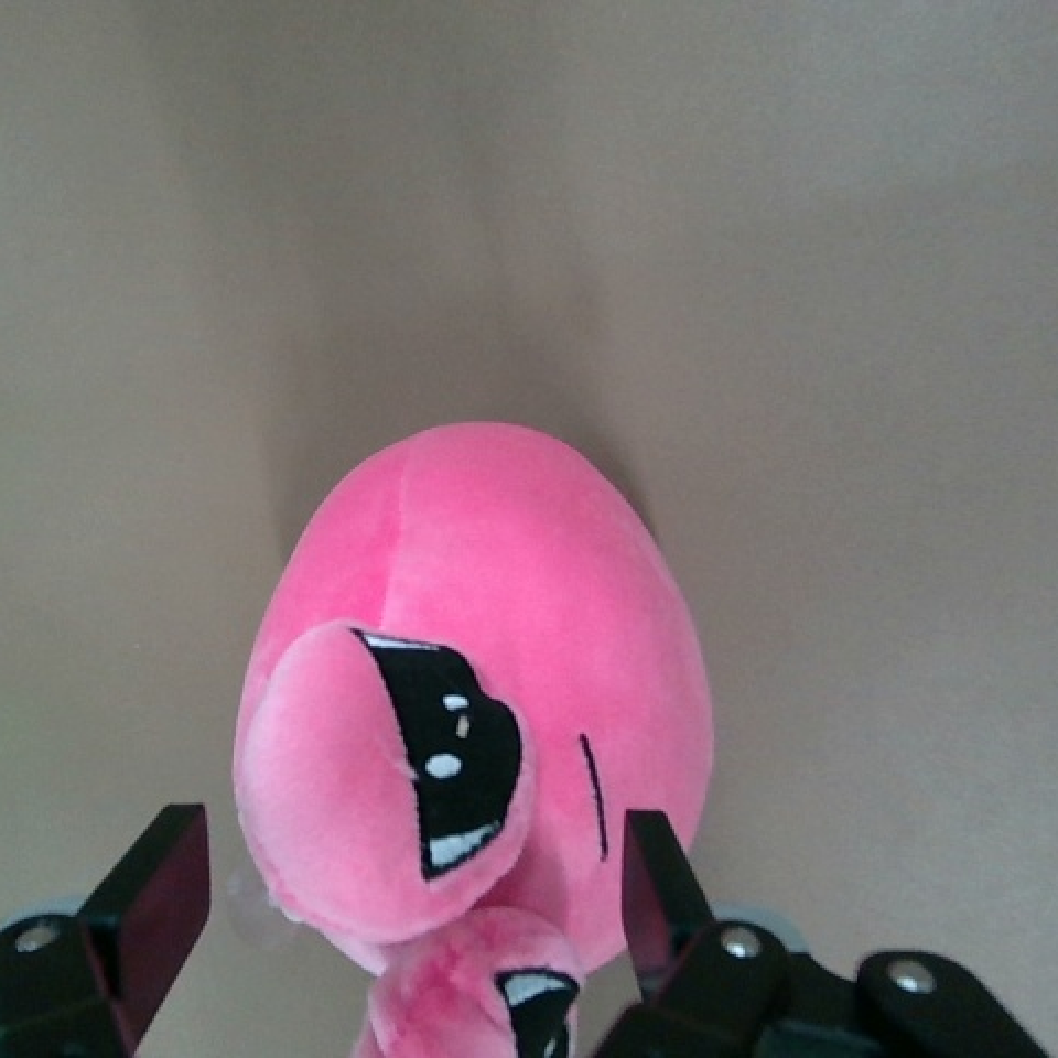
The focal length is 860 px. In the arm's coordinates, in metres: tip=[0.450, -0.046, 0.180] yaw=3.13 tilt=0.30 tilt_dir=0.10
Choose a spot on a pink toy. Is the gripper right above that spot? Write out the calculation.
Pink toy: pixel (477, 684)
Where the gripper would land: (423, 842)
Offset right in the image ≈ 0.004 m
Offset up in the image ≈ 0.024 m
Image right, in the arm's axes = (cos(yaw), sin(yaw)) = (cos(3.13), sin(3.13)) = (-1.000, 0.012)
Image up, in the arm's axes = (-sin(yaw), cos(yaw)) = (-0.012, -1.000)
Move = offset right × image right + offset up × image up = 0.004 × (-1.000, 0.012) + 0.024 × (-0.012, -1.000) = (-0.004, -0.024) m
Target = tip + move = (0.450, -0.046) + (-0.004, -0.024) = (0.446, -0.070) m
Distance to move = √((-0.004)² + (-0.024)²) = 0.024 m
Lined up (within 0.02 m)? 0.024 ≥ 0.02, so no
